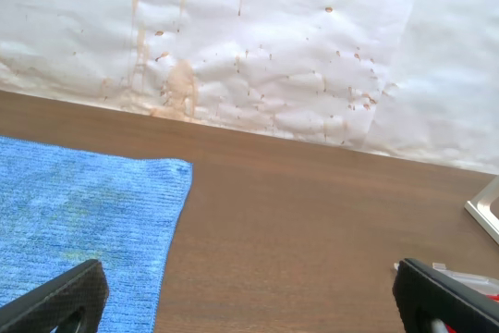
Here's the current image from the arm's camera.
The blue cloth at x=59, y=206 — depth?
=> About 34.2 cm from the camera.
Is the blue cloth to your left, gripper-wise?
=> Yes
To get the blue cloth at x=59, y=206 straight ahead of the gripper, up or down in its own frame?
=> Move down.
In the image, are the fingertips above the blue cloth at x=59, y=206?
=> No.
